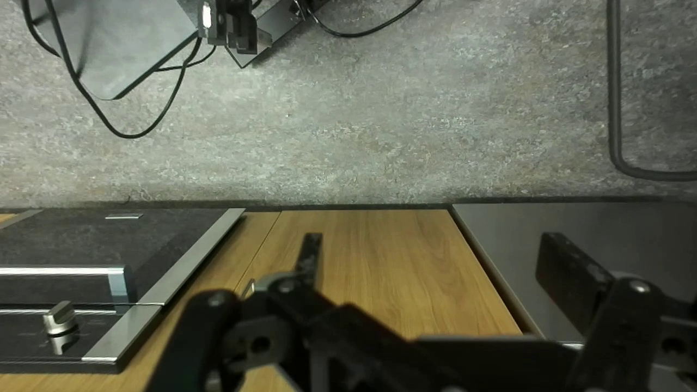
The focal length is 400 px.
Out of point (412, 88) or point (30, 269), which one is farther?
point (412, 88)

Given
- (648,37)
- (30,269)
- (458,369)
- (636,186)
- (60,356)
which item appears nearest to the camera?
(458,369)

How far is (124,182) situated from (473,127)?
3.356 feet

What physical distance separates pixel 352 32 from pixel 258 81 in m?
0.28

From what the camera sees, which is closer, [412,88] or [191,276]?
[191,276]

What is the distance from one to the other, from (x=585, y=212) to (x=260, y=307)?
1.04m

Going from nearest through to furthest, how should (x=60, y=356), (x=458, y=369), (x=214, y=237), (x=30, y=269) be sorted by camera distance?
(x=458, y=369) < (x=60, y=356) < (x=30, y=269) < (x=214, y=237)

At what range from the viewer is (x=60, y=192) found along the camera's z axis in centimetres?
118.9

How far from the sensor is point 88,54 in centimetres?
37.3

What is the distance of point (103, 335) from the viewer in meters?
0.55

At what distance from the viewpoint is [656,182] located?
115.1 centimetres

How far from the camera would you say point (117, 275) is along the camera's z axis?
0.63m

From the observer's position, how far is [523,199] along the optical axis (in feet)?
3.87

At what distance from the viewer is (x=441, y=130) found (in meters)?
1.13

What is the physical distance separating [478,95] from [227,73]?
2.259 feet

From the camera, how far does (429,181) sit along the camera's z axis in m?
1.17

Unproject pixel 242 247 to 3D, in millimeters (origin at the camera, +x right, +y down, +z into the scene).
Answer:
(-230, 109, 851)

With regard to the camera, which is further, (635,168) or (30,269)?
(635,168)

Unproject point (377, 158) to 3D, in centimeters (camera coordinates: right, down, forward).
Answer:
(7.8, -11.1, 115.1)

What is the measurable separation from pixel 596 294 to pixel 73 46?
446 mm

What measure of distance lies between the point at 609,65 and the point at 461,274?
774 mm

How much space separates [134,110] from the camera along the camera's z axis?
1.12 metres

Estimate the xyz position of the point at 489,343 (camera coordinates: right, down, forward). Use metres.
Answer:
(0.033, 0.035, 0.095)
